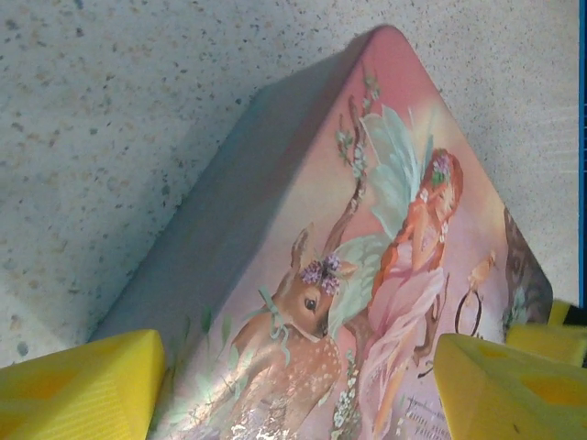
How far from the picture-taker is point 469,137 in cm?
34.4

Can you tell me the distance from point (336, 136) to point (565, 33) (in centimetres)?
57.6

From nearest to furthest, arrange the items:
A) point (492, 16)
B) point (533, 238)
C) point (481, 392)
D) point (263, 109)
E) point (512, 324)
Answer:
1. point (481, 392)
2. point (263, 109)
3. point (512, 324)
4. point (492, 16)
5. point (533, 238)

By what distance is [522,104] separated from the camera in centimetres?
41.7

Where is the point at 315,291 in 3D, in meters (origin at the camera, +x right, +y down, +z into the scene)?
(0.007, 0.023, 0.112)

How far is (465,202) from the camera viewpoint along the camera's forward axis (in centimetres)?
17.3

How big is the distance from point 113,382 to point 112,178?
0.109 meters

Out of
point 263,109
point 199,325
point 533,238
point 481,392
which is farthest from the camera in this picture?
point 533,238

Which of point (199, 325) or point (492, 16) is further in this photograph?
point (492, 16)

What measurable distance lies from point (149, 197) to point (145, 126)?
0.108ft

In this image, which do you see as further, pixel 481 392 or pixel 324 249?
pixel 324 249

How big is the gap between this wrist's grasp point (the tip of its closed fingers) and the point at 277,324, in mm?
12

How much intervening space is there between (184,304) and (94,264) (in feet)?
0.225

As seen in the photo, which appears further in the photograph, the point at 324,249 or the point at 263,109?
the point at 263,109

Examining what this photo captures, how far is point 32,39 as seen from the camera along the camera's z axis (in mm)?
137

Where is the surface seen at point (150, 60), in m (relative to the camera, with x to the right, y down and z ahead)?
(-0.066, -0.073, 0.164)

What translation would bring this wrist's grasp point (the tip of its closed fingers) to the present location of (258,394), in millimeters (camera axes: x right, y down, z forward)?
(-11, 15, 6)

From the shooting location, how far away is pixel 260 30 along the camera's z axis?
0.653 ft

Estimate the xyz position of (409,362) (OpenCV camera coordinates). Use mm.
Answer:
(48, 60, 148)

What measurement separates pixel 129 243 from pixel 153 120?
0.190ft

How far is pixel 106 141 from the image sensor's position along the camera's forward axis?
0.154 meters

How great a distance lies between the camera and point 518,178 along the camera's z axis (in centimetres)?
41.7

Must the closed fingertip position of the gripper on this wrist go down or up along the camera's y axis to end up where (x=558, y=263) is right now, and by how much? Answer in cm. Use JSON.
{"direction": "down", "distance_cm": 3.0}

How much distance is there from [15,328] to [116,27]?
0.430 feet

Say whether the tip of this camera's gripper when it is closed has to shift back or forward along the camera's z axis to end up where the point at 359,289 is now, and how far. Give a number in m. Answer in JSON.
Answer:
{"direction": "forward", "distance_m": 0.032}

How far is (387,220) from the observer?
13.4 cm

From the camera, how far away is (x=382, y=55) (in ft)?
0.434
